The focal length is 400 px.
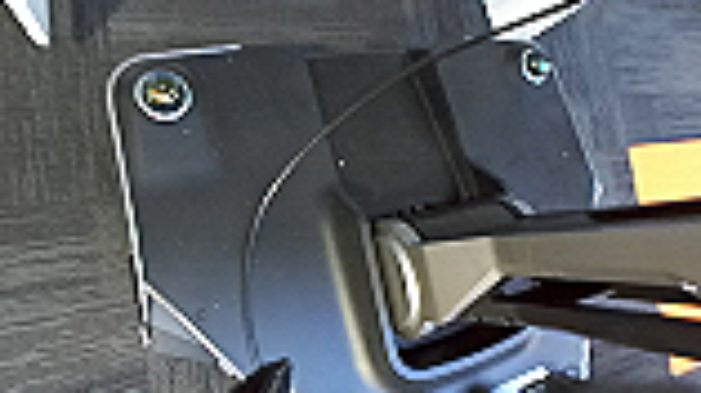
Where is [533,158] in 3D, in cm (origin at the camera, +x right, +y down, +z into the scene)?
(26.5, -5.5, 59.1)

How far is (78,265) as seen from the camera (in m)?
0.595

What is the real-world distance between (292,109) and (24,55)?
0.463 m

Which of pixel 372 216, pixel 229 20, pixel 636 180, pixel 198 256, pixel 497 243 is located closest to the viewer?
pixel 497 243

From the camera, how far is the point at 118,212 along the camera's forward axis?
0.627 m

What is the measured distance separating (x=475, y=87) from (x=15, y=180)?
690 millimetres

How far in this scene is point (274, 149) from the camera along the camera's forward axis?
1.476ft

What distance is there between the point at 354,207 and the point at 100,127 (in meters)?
0.463

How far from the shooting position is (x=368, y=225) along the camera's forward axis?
42.6 cm

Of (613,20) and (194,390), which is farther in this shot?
(613,20)

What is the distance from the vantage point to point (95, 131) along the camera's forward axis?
2.063 ft

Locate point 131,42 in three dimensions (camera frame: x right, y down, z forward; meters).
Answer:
(-0.366, -0.258, 0.666)

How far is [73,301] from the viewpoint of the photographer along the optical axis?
58.8 centimetres

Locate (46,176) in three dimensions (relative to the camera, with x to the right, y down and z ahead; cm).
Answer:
(-46.2, -3.1, 59.4)

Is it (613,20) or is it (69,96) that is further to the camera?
(613,20)

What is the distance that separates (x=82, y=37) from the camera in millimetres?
637

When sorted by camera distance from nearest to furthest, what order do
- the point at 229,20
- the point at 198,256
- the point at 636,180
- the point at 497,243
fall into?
the point at 497,243, the point at 198,256, the point at 229,20, the point at 636,180

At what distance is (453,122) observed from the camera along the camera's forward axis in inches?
21.86

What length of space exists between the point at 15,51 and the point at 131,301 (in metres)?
0.420

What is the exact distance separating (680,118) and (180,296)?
148.8cm

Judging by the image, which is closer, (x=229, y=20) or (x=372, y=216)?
(x=372, y=216)

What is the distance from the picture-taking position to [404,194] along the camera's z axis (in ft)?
1.719

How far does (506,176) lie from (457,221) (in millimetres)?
195
